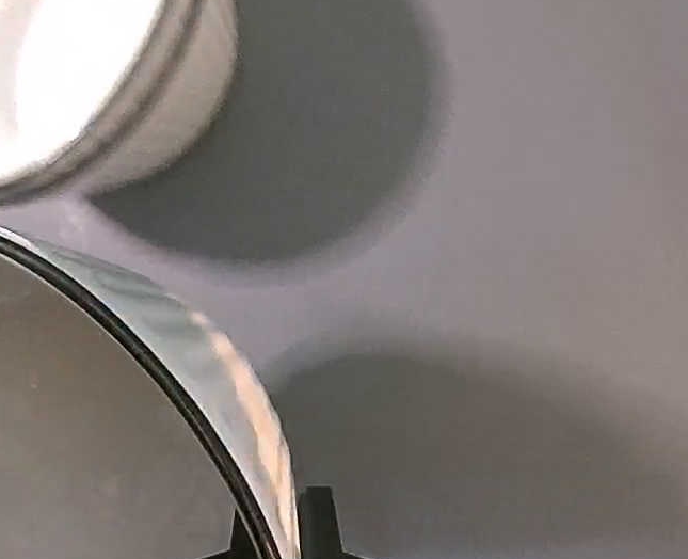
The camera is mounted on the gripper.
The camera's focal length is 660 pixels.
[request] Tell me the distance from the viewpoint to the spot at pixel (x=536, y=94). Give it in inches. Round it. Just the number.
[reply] 8
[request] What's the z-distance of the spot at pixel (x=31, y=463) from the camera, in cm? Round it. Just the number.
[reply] 13
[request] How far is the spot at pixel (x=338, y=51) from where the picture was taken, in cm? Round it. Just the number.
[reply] 22
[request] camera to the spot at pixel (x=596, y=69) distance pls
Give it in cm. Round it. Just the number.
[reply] 21
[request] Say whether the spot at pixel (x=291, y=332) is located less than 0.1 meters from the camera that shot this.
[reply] no
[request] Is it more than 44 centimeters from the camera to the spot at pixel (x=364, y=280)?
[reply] no
